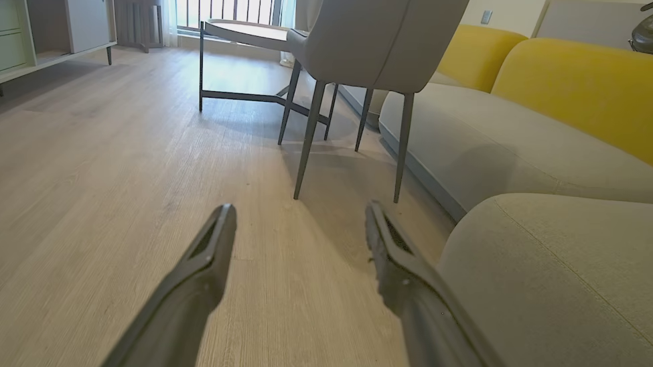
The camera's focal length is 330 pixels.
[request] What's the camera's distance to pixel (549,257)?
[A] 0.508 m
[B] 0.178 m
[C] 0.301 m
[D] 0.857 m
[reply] A
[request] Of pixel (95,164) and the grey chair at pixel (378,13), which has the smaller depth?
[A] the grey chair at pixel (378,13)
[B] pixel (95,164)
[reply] A
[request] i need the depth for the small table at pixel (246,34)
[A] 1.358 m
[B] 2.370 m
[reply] A
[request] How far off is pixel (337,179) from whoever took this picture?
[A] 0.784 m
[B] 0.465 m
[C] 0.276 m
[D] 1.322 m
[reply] D
